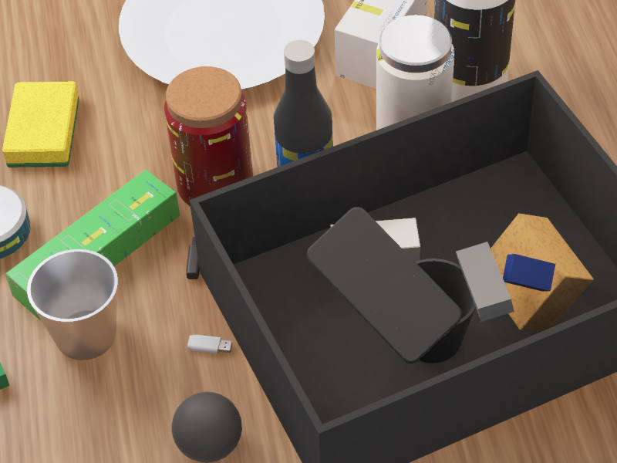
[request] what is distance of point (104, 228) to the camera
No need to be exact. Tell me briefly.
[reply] Somewhere near 5ft.
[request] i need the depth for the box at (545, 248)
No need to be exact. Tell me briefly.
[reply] I'd estimate 5ft.
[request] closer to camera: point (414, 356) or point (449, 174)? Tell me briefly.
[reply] Should be point (414, 356).
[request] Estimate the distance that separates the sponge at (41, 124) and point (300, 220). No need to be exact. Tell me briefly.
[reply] It's about 1ft.
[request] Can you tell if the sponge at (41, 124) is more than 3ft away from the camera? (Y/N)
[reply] Y
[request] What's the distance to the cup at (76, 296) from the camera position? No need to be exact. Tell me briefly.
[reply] Roughly 5ft.
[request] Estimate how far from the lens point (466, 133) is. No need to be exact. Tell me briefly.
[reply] It's roughly 5ft from the lens.
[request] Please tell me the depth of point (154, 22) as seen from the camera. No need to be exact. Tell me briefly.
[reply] Around 6ft.
